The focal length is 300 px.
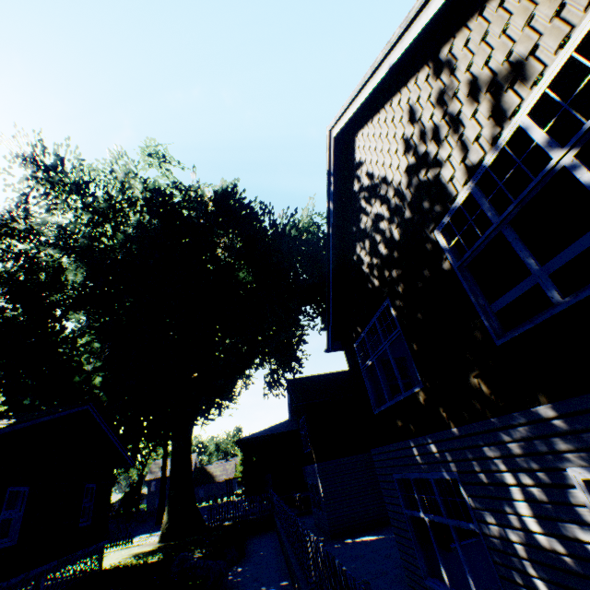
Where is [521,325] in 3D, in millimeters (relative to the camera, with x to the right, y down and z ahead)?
(2798, 382, 3646)

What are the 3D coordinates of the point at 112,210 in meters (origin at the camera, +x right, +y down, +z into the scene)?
(-14.61, -6.73, 23.55)

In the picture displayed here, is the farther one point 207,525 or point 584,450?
point 207,525

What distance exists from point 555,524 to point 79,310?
76.5ft

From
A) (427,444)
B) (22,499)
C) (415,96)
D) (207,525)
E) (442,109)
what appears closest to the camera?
(442,109)

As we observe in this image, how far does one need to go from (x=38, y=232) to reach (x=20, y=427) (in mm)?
12839

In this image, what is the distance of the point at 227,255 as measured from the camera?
2614 cm

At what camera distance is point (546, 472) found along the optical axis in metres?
3.48

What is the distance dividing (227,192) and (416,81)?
2284 centimetres

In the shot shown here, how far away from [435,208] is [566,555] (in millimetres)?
4714

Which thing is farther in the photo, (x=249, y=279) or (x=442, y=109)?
(x=249, y=279)

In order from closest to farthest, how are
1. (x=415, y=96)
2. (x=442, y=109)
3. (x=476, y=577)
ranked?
(x=442, y=109), (x=415, y=96), (x=476, y=577)

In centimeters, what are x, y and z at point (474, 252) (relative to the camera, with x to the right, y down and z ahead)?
(259, -62, 425)

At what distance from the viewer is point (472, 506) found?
15.6 ft

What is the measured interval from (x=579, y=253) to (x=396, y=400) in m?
5.95

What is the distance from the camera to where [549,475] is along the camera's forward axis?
3436 millimetres

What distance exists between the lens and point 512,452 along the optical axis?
154 inches

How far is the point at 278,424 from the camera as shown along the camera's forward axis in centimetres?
3919

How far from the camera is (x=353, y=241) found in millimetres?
8469

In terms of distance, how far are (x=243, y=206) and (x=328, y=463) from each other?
20.7 meters

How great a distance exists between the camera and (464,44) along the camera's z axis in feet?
13.2

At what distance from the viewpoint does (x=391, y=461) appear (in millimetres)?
7477

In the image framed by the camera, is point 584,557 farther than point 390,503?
No
